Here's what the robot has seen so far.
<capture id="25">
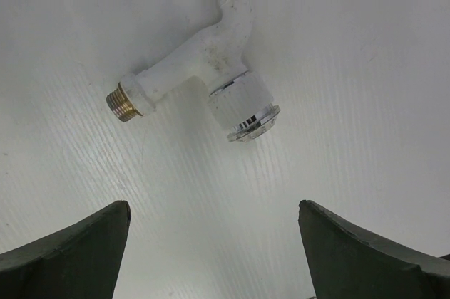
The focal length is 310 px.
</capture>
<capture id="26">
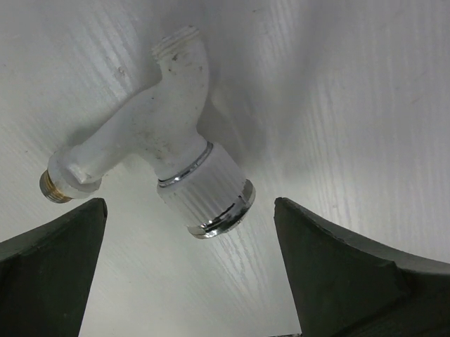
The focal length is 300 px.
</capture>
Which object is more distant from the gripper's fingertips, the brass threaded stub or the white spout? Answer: The brass threaded stub
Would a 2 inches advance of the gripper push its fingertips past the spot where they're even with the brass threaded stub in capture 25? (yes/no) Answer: No
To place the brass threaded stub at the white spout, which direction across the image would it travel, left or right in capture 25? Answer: Right
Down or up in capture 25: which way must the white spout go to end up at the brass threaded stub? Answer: Down
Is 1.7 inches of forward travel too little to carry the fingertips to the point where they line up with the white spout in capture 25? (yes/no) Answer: Yes
